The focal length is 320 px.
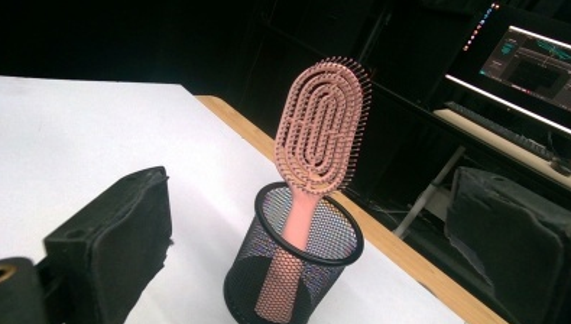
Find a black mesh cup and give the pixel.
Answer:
(294, 279)

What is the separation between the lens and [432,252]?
1758 mm

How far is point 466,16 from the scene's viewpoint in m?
1.371

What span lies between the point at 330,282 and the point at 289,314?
0.044 metres

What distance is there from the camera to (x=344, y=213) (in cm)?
27.0

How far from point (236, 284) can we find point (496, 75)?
1.519m

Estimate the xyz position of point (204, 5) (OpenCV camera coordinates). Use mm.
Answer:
(-307, -595, 1177)

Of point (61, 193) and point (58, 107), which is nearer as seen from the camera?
point (61, 193)

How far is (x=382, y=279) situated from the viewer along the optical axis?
368 mm

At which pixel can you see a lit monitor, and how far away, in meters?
(539,57), 1.262 meters

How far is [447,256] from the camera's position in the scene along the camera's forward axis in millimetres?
1775

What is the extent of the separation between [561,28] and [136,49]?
62.64 inches

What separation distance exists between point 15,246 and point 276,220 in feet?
0.676

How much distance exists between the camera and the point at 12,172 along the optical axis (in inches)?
11.42

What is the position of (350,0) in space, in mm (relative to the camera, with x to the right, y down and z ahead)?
(279, -693, 1342)

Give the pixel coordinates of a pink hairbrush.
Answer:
(320, 149)

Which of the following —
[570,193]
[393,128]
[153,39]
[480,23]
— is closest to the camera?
[570,193]

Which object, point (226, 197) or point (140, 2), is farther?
point (140, 2)

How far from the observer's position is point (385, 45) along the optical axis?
1.826 m

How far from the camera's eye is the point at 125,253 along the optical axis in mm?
67
